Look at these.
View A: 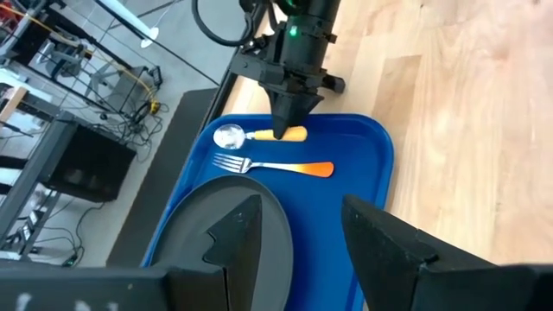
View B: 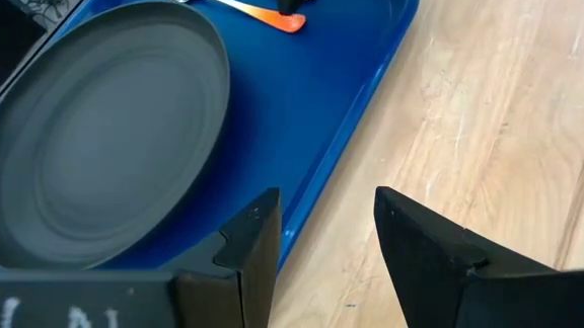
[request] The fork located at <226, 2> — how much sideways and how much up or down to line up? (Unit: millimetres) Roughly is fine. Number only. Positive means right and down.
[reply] (-81, -83)
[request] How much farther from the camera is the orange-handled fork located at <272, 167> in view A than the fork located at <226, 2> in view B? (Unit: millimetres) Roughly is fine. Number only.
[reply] 99
